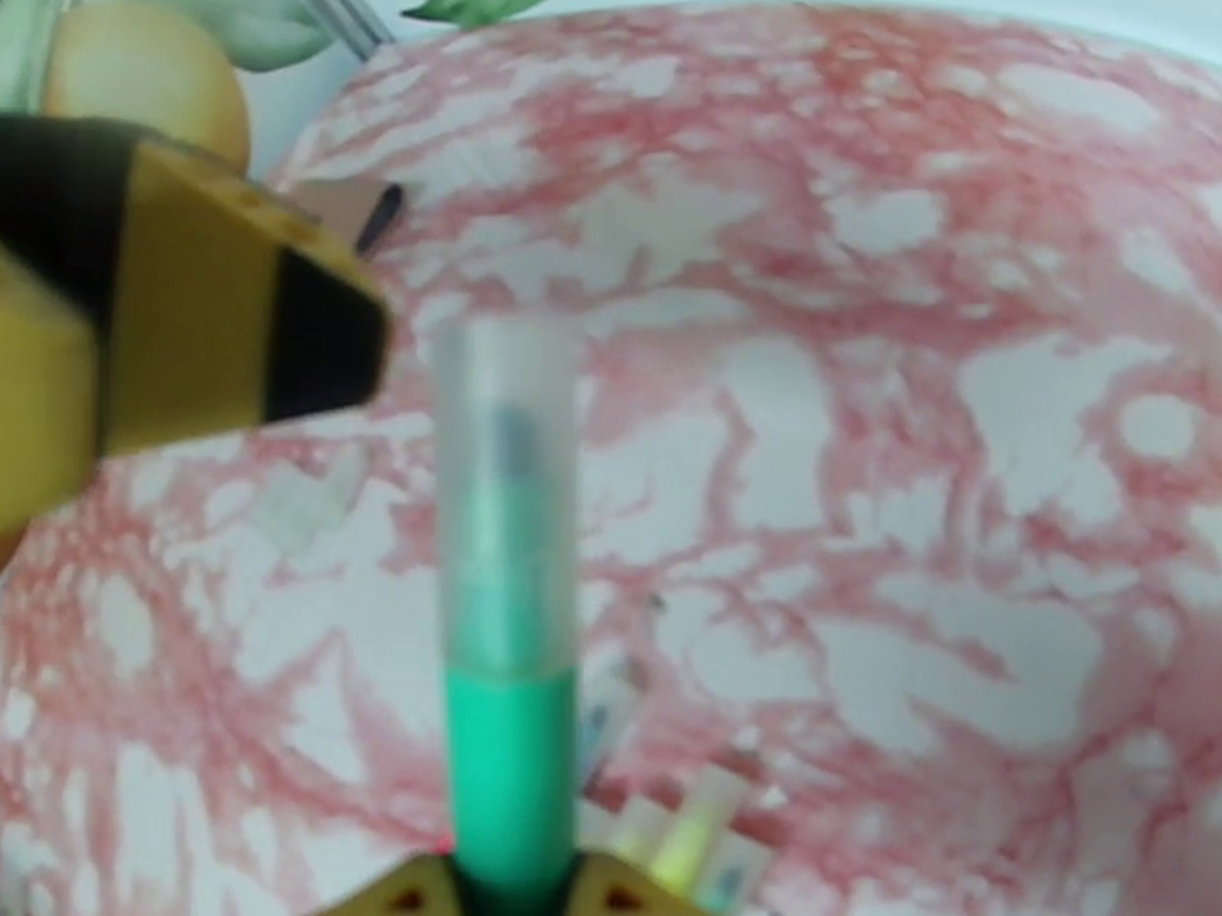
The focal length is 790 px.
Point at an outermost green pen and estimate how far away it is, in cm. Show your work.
Position in the image: (509, 369)
Edges: (446, 717), (577, 717)
Apparent span = 577 - 446 = 131 px
Actual span ≈ 1.3 cm
Depth = focal length * actual span / apparent span = 790 * 1.3 / 131 = 7.8 cm
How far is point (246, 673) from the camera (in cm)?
32.6
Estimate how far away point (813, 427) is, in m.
0.25
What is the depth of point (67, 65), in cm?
51.6
